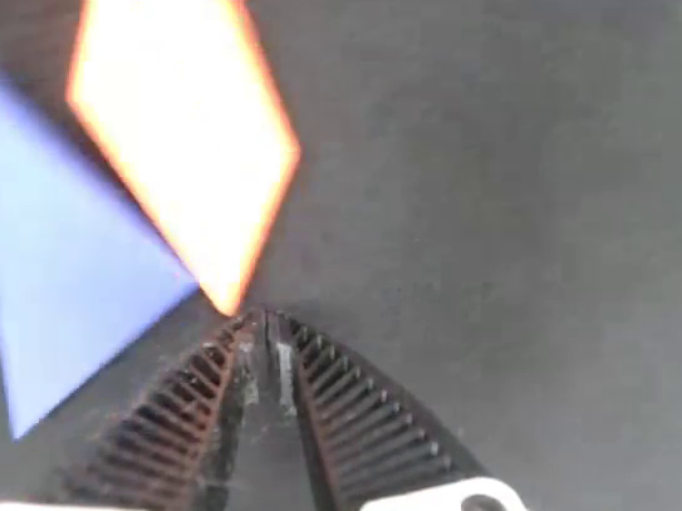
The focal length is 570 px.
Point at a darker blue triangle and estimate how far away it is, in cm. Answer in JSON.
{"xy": [84, 275], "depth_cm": 10.8}
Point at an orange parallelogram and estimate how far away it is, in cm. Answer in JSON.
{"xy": [173, 93], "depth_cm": 10.2}
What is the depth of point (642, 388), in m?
0.184
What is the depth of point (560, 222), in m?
0.145
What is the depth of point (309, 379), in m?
0.108
